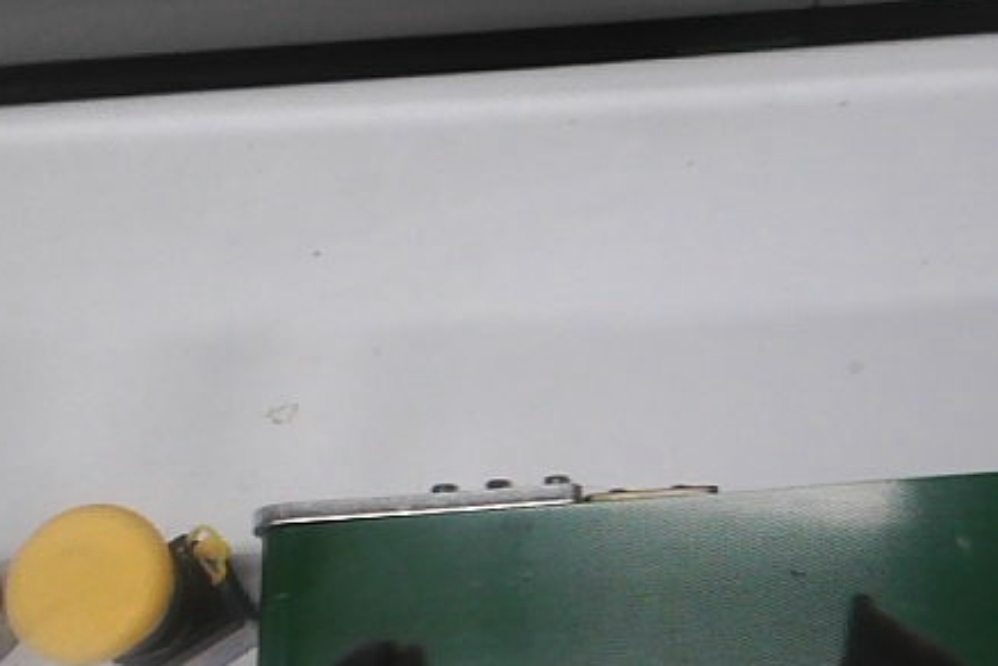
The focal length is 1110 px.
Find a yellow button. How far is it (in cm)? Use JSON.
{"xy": [92, 580], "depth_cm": 26.4}
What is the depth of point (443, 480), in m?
0.34
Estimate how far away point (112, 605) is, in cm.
26.3
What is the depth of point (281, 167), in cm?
37.6
